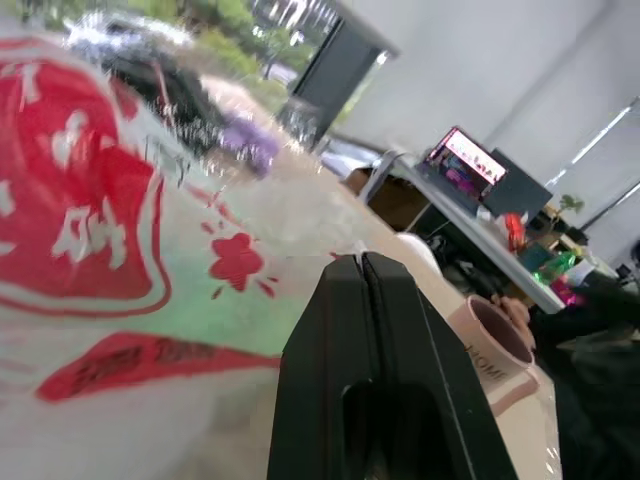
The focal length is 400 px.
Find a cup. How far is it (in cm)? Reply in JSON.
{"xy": [501, 355], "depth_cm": 31.9}
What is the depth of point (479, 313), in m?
0.37
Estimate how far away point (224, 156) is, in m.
0.47
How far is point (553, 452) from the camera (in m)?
0.43
